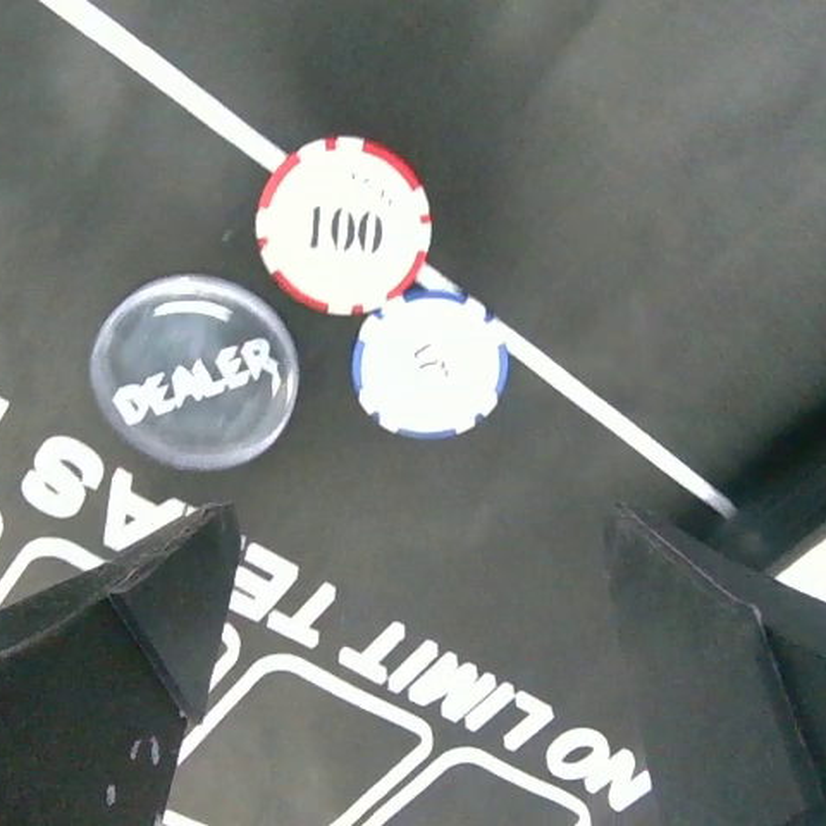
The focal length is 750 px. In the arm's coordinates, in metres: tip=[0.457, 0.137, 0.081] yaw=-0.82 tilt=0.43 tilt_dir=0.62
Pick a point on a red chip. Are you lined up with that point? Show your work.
Red chip: at (345, 224)
Spot straight below the gripper: (407, 407)
Gap right in the picture ≈ -0.014 m
Gap up in the picture ≈ 0.048 m
Picture right, in the arm's axes = (cos(yaw), sin(yaw)) = (cos(-0.82), sin(-0.82)) = (0.682, -0.731)
Picture up, in the arm's axes = (-sin(yaw), cos(yaw)) = (0.731, 0.682)
Move = gap right * picture right + gap up * picture up = -0.014 * (0.682, -0.731) + 0.048 * (0.731, 0.682) = (0.026, 0.043) m
New position = tip + move = (0.457, 0.137) + (0.026, 0.043) = (0.483, 0.180) m
Length of the move = sqrt(0.026^2 + 0.043^2) = 0.050 m
Lined up (within 0.02 m)? 0.050 >= 0.02, so no
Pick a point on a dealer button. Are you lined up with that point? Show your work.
Dealer button: at (195, 370)
Spot straight below the gripper: (407, 407)
Gap right in the picture ≈ -0.053 m
Gap up in the picture ≈ 0.012 m
Picture right, in the arm's axes = (cos(yaw), sin(yaw)) = (cos(-0.82), sin(-0.82)) = (0.682, -0.731)
Picture up, in the arm's axes = (-sin(yaw), cos(yaw)) = (0.731, 0.682)
Move = gap right * picture right + gap up * picture up = -0.053 * (0.682, -0.731) + 0.012 * (0.731, 0.682) = (-0.027, 0.047) m
New position = tip + move = (0.457, 0.137) + (-0.027, 0.047) = (0.430, 0.184) m
Length of the move = sqrt((-0.027)^2 + 0.047^2) = 0.054 m
Lined up (within 0.02 m)? 0.054 >= 0.02, so no
